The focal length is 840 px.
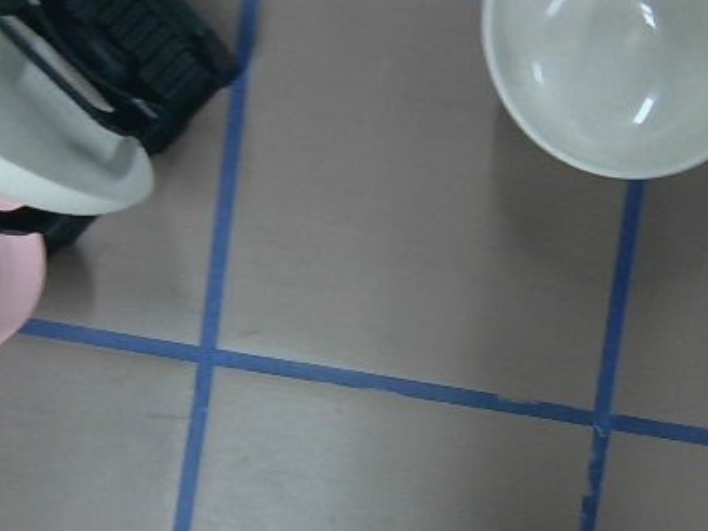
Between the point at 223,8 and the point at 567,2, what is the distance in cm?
20.0

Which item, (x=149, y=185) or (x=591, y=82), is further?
(x=591, y=82)

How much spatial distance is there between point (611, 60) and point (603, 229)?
9.7 cm

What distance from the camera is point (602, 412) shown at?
492 mm

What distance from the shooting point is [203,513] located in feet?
1.65

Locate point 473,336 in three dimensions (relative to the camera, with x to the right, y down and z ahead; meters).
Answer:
(0.072, 0.042, 0.498)

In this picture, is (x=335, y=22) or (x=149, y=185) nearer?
(x=149, y=185)

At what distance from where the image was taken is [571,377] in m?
0.49

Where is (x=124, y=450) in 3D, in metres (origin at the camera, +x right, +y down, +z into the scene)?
(-0.138, 0.111, 0.505)

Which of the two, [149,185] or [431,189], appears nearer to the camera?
[149,185]

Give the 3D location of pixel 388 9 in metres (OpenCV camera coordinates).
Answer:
(0.021, -0.150, 0.507)

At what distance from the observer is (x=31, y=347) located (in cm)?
51.0

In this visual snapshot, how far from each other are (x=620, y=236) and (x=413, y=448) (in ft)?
0.58

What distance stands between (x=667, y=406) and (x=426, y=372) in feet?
0.48

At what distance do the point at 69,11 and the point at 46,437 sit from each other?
0.25m

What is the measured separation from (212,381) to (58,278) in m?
0.11

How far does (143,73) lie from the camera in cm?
49.1

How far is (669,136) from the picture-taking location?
461 millimetres

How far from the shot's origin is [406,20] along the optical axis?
1.662 ft

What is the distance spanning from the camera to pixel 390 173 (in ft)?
1.65

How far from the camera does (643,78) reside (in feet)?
1.61
